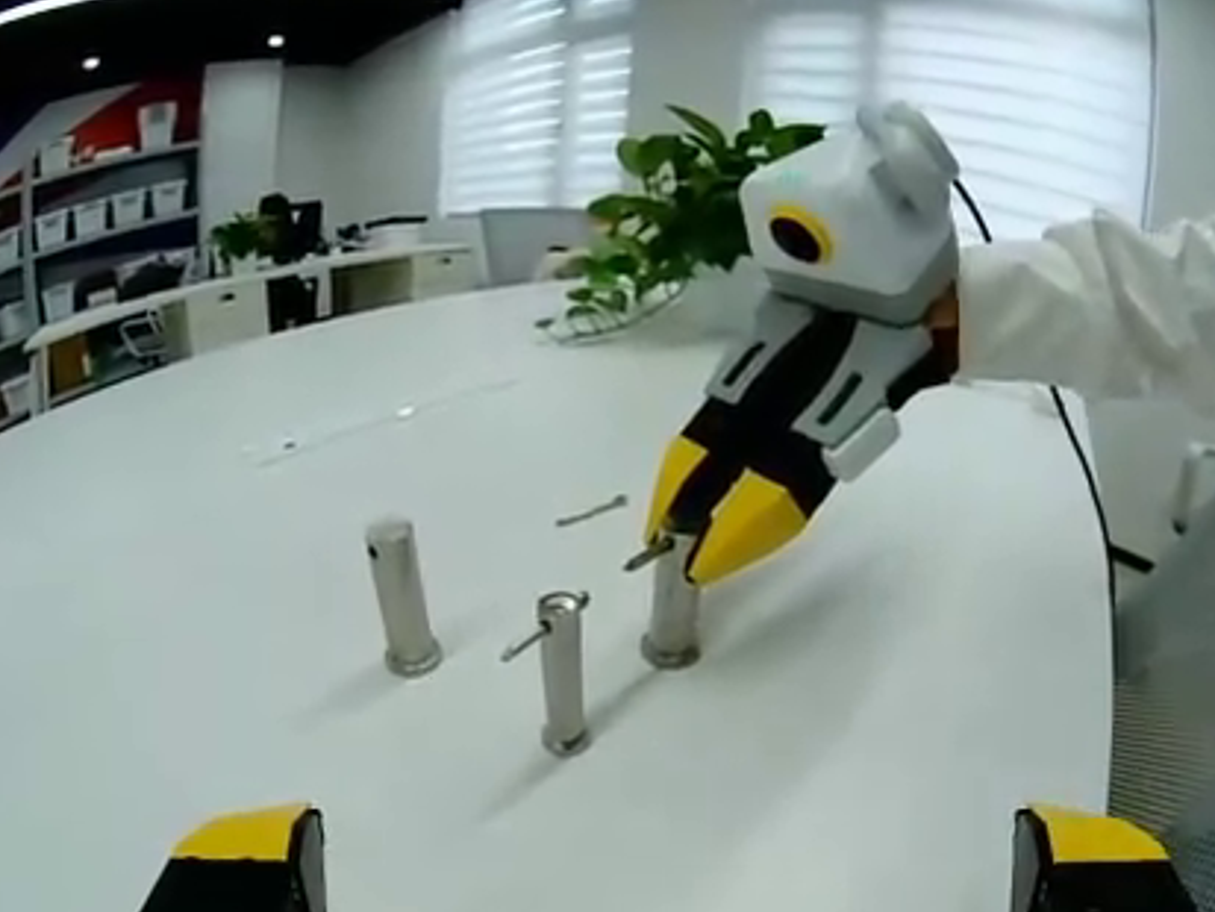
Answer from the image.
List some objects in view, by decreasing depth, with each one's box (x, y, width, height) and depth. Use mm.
green potted plant: [541, 106, 283, 232]; 783 mm
silver metal cylinder: [641, 535, 59, 136]; 260 mm
silver metal cylinder: [365, 518, 76, 159]; 243 mm
silver metal cylinder: [538, 591, 53, 165]; 216 mm

